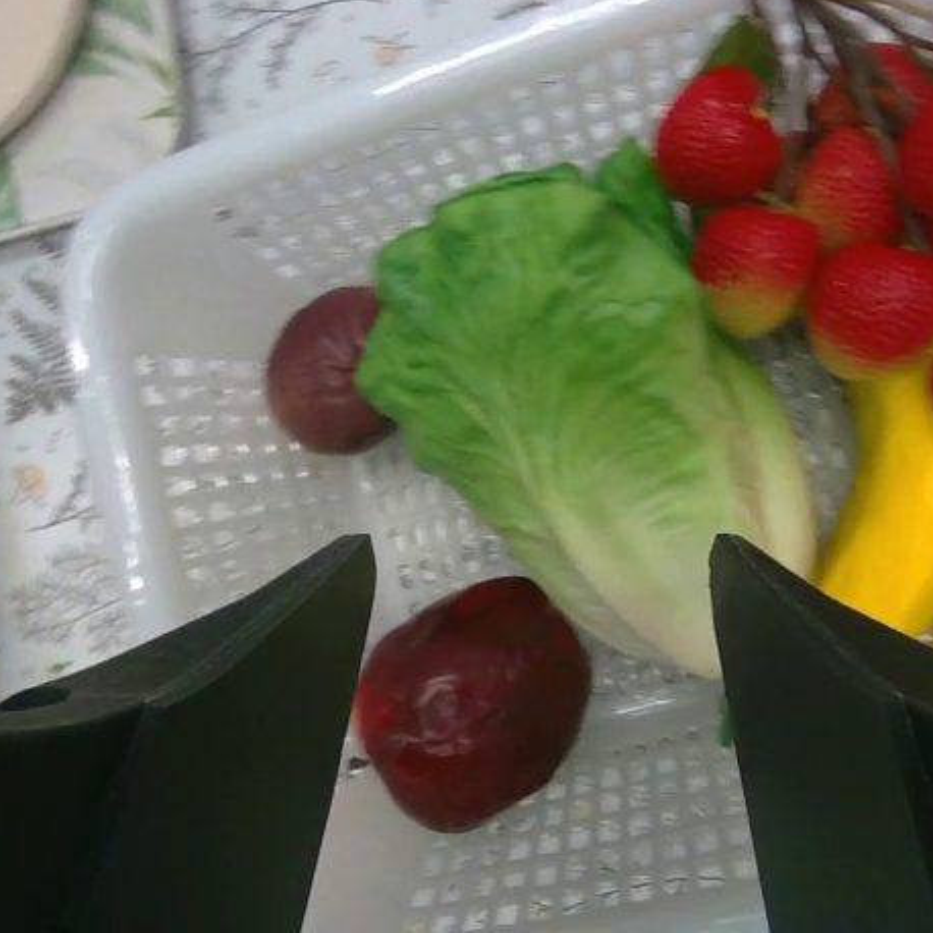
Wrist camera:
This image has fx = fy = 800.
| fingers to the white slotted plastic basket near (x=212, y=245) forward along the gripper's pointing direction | 5.6 in |
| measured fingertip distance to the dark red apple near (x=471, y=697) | 4.9 in |
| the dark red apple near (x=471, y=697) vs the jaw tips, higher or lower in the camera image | lower |
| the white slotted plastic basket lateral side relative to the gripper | left |
